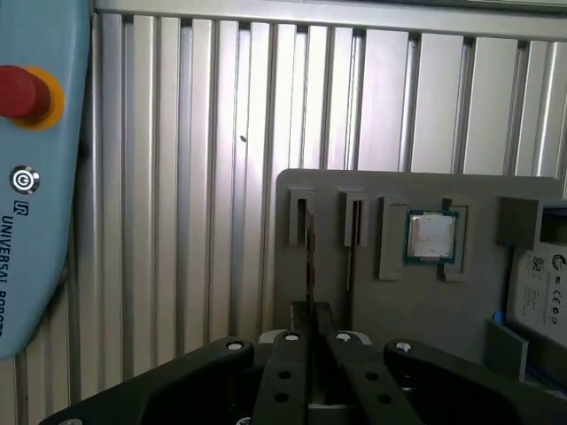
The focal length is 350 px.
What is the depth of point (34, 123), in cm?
20.8
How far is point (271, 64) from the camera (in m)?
0.242
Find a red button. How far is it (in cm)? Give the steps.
Location: (24, 95)
Opposite edges: (25, 69), (25, 118)
Apparent size = 118 − 69 = 49 px
Actual size ≈ 2.6 cm
Depth = focal length × actual size ÷ apparent size = 350 × 2.6 ÷ 49 = 18.6 cm
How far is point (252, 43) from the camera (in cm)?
24.0
